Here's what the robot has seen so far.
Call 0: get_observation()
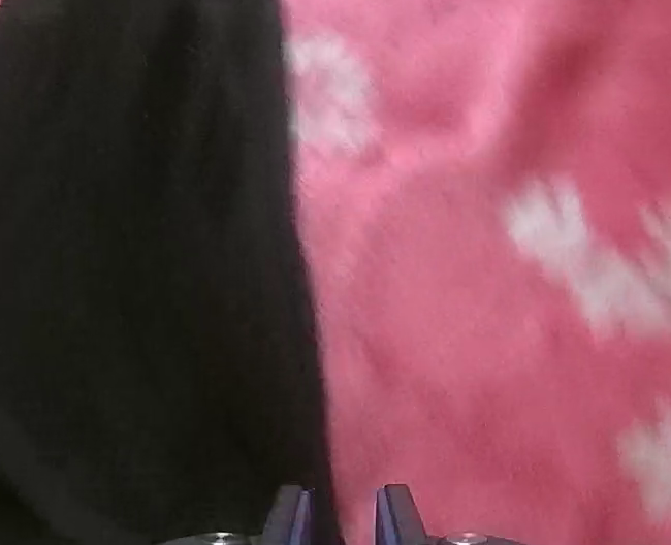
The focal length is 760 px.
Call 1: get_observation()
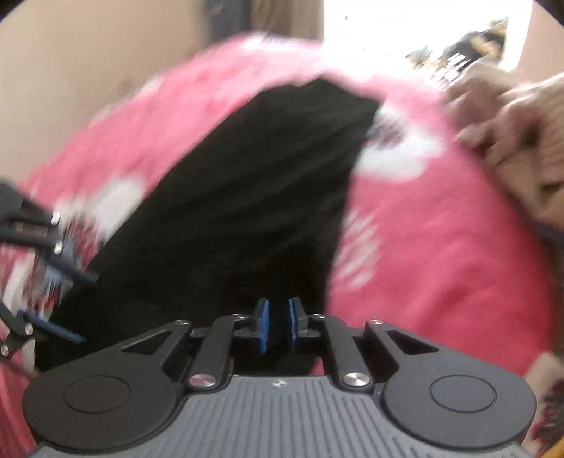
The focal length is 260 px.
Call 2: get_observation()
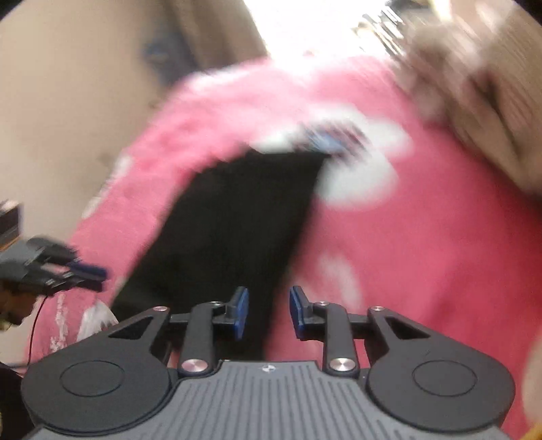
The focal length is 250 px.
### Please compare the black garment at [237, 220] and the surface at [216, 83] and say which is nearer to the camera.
the black garment at [237, 220]

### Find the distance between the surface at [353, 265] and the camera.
about 9.1 inches

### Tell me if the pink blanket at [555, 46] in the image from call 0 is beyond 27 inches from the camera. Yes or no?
no

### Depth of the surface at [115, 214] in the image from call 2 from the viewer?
about 16.9 inches

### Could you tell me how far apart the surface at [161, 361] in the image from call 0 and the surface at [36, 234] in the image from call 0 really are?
about 4.2 inches

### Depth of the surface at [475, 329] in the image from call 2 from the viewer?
about 6.0 inches

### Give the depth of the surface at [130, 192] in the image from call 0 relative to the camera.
about 12.4 inches

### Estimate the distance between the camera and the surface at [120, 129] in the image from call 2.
about 49.5 inches

